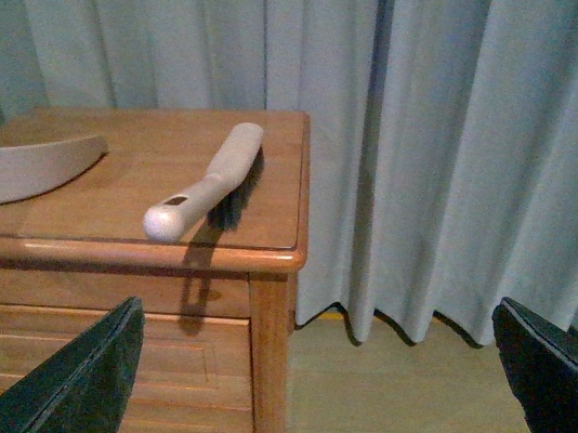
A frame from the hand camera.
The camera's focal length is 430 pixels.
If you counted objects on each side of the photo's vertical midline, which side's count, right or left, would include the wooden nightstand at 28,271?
left
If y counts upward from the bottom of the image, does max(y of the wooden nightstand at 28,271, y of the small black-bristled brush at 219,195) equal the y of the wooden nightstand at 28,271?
no
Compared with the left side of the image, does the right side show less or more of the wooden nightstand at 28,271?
less
